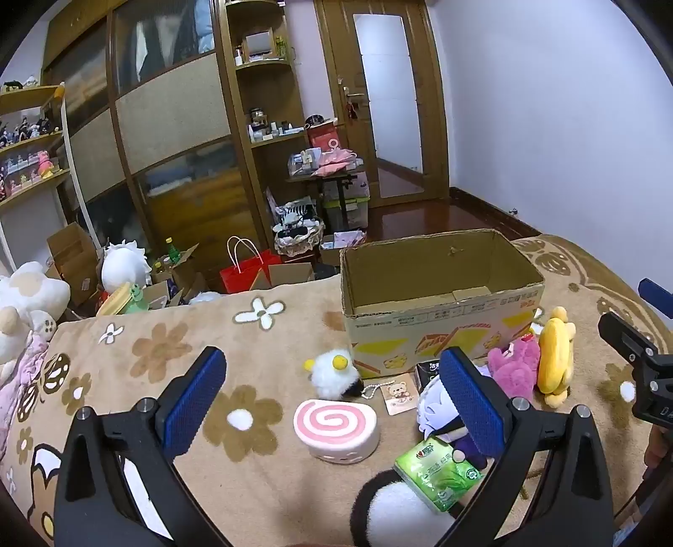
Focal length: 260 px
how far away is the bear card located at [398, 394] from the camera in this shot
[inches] 10.8 inches
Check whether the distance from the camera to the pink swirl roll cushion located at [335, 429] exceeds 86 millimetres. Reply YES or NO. YES
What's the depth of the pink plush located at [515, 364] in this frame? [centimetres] 21.9 centimetres
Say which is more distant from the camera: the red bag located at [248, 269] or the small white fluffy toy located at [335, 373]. the red bag
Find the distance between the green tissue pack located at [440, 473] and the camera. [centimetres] 16.3 centimetres
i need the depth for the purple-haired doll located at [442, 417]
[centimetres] 18.8 centimetres
